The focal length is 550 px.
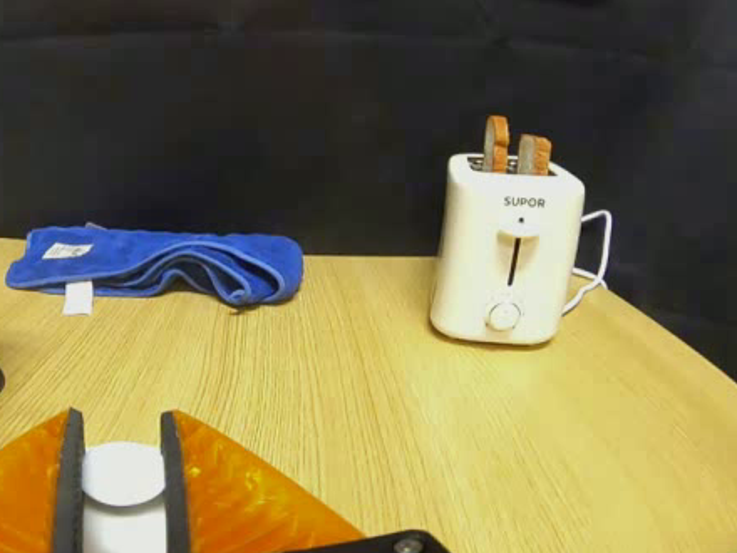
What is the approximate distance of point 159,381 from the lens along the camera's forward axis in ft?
1.16

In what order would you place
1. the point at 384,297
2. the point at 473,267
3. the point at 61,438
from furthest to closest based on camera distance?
the point at 384,297
the point at 473,267
the point at 61,438

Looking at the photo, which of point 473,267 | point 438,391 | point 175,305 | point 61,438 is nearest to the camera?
point 61,438

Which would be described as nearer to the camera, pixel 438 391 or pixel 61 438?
pixel 61 438

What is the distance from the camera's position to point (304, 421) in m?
0.33

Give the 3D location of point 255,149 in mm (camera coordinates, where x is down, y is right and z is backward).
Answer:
(-158, -123, -569)

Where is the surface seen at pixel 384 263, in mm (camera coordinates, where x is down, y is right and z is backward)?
(-16, 19, -632)

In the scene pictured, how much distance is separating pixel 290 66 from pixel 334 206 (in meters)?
0.18

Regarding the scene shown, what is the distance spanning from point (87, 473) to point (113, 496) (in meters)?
0.01

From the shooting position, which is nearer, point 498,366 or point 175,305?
point 498,366

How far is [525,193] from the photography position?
0.40 metres

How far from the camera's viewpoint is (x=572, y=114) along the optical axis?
0.56 metres

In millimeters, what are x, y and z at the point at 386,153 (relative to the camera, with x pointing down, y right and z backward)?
(-148, 23, -579)

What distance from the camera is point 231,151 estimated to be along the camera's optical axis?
567 millimetres

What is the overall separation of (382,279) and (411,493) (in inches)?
13.33

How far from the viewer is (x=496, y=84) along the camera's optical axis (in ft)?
1.79

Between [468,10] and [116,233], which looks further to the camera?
[116,233]

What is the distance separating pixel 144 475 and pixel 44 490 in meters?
0.03

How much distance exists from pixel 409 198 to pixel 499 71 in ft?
0.62

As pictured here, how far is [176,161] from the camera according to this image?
1.861ft

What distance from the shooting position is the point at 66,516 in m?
0.09

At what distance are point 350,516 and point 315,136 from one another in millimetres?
443

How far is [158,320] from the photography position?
0.45 m
